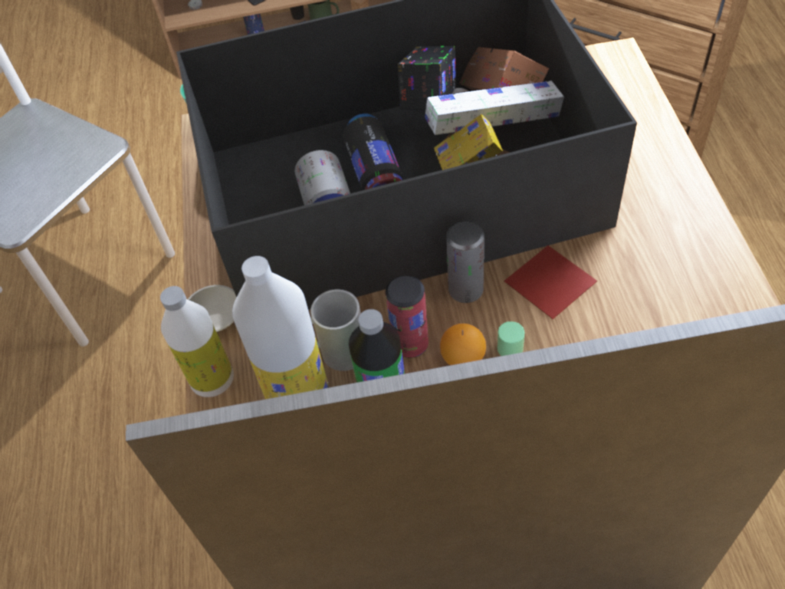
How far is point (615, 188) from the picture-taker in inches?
49.62

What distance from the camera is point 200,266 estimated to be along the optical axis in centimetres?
135.6

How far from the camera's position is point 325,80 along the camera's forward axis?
1454 mm

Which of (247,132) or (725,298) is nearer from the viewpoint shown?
(725,298)

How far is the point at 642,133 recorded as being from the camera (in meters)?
1.457

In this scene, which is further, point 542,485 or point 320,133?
point 320,133

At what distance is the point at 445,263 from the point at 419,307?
17.7 centimetres

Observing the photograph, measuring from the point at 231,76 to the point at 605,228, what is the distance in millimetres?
660

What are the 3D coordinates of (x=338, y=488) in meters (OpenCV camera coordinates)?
(-0.072, 0.259, 1.120)

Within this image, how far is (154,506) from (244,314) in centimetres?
133.2

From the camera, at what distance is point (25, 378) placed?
2.389 metres

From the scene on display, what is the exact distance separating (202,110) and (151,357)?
3.759ft

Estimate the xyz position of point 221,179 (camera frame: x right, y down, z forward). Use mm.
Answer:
(-298, -200, 1466)

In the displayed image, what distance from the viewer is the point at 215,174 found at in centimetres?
139.5

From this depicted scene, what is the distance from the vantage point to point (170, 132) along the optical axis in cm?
296.5

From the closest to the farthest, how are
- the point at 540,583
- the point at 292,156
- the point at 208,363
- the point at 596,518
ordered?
the point at 208,363
the point at 596,518
the point at 292,156
the point at 540,583

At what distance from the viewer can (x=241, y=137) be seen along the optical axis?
1500mm
